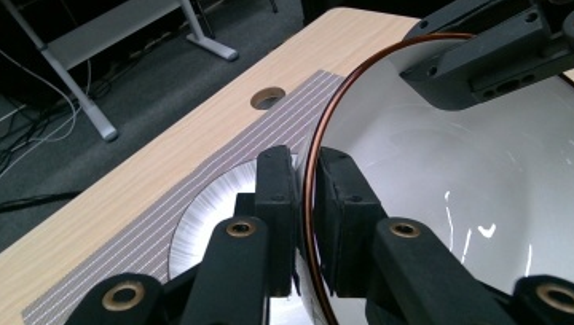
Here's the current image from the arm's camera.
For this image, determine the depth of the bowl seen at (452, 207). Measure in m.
Roughly 0.136 meters

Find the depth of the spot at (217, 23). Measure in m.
Roughly 2.246 meters

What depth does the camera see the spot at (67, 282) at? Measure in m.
Roughly 0.338 meters

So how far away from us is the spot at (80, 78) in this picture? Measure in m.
Roughly 1.800 meters

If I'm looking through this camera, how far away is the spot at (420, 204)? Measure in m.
Roughly 0.140 meters

